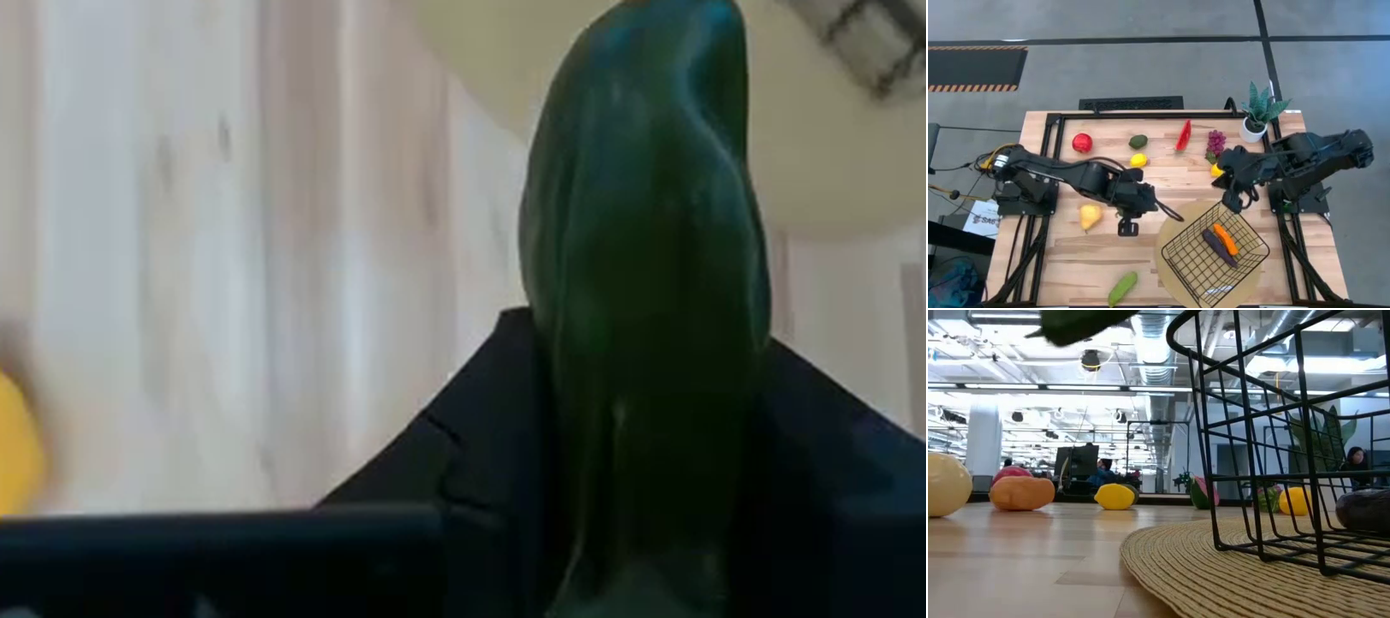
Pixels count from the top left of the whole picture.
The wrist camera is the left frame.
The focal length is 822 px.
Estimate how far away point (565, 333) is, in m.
0.083
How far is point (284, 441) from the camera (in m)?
0.329
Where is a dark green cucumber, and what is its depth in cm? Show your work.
Location: (648, 262)
Endpoints: (619, 3), (671, 545)
Span in pixels = √((671 - 619)² + (545 - 3)²) = 544 px
True span ≈ 5.7 cm
Depth = focal length × true span / span in pixels = 822 × 5.7 / 544 = 8.6 cm
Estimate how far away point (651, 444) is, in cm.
8.1
